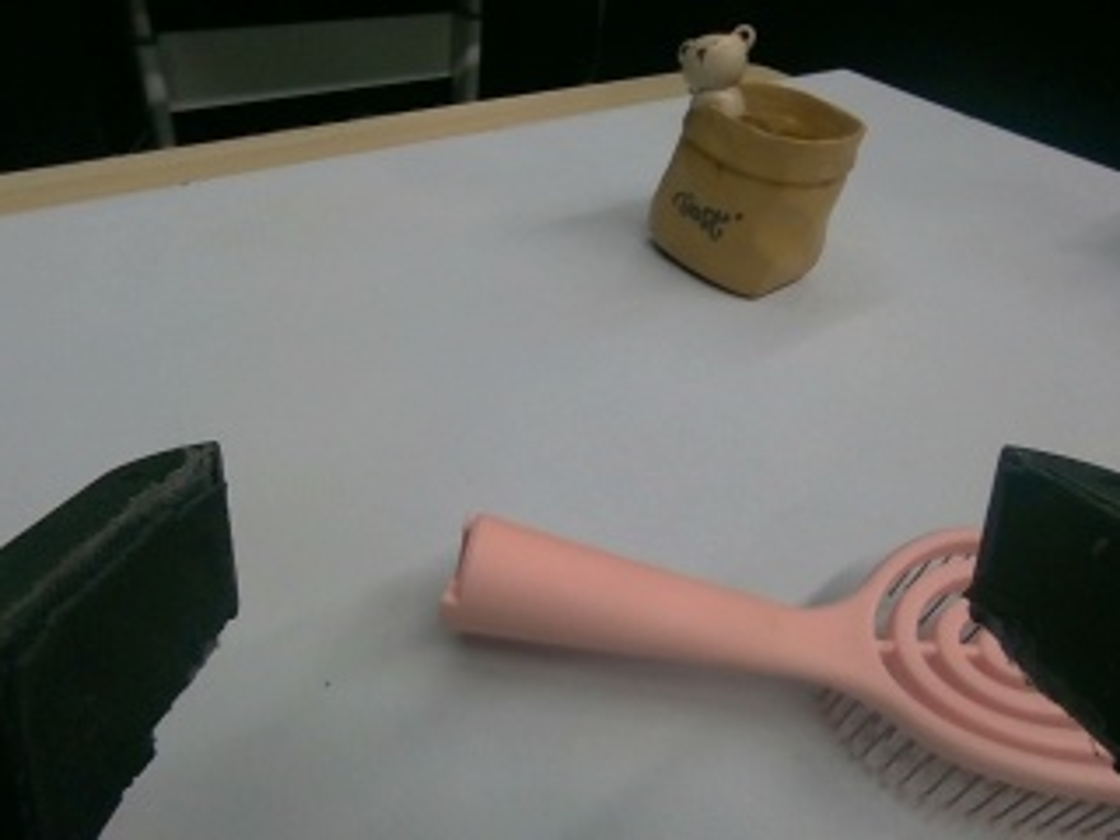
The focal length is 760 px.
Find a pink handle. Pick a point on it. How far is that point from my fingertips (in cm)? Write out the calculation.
Where the fingertips would meet: at (600, 470), depth ≈ 11.4 cm
Pink handle: at (544, 589), depth ≈ 18.6 cm
Ahead = object depth − fingertip depth = 18.6 − 11.4 = 7.2 cm
Right of the fingertips ≈ -0.7 cm
Down from the fingertips ≈ 3.4 cm
Distance = √(ahead² + right² + down²) = √(7.2² + (-0.7)² + 3.4²) = 8.0 cm
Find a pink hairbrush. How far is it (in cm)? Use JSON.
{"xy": [939, 715], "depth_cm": 17.8}
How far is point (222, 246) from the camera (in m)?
0.35
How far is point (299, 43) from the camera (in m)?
1.68
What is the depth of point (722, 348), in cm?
33.2
